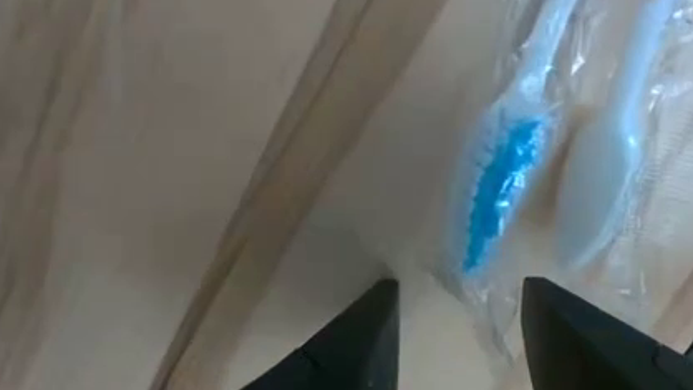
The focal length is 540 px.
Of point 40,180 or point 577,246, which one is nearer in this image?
point 40,180

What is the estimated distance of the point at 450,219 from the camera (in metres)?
0.104

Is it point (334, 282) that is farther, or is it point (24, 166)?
point (334, 282)

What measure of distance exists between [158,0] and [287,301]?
5.5cm

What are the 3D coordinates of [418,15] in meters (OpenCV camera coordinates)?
(0.012, -0.029, 0.085)

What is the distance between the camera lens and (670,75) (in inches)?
4.07

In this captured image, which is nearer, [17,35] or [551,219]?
[17,35]

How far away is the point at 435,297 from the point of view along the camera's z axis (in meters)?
0.111

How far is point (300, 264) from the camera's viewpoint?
99mm

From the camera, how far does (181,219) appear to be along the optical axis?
0.089 m

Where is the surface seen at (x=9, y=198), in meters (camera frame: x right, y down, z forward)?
(-0.047, 0.000, 0.081)

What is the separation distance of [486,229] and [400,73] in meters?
0.032

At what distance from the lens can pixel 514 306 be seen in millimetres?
120

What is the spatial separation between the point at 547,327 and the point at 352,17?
0.059 m

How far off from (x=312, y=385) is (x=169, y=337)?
1.72 inches

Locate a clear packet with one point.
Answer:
(579, 140)

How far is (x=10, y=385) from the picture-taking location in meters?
0.094

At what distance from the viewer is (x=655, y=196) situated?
0.118 metres
